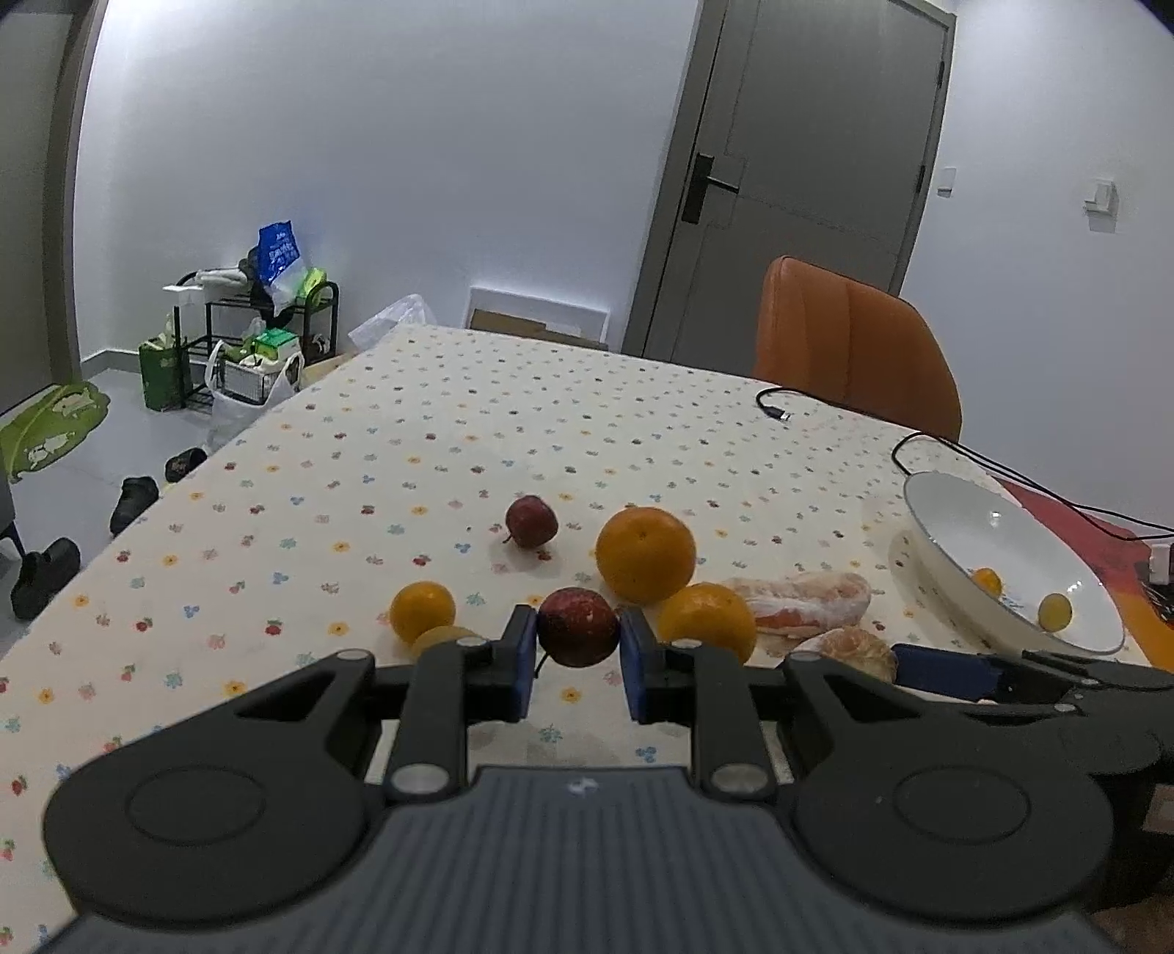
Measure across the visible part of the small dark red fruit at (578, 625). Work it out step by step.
Physical size ≈ 2.2 cm
Edges: (578, 588), (578, 667)
Size in the image = 667 − 588 = 79 px
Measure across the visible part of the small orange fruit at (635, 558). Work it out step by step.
Physical size ≈ 4.1 cm
Edges: (604, 580), (686, 526)
Size in the image = √((686 − 604)² + (580 − 526)²) = 98 px
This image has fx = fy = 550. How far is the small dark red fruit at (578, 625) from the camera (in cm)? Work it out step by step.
Depth = focal length × physical size / size in the image = 550 × 2.2 / 79 = 15.3 cm
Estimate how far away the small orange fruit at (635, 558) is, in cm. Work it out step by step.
Depth = focal length × physical size / size in the image = 550 × 4.1 / 98 = 23.0 cm
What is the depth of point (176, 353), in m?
1.55
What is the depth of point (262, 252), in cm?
137.0
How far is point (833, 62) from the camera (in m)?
1.21
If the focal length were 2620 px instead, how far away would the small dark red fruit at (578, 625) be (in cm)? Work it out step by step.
Depth = focal length × physical size / size in the image = 2620 × 2.2 / 79 = 73.0 cm
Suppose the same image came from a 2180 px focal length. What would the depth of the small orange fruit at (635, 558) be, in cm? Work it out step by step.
Depth = focal length × physical size / size in the image = 2180 × 4.1 / 98 = 91.2 cm
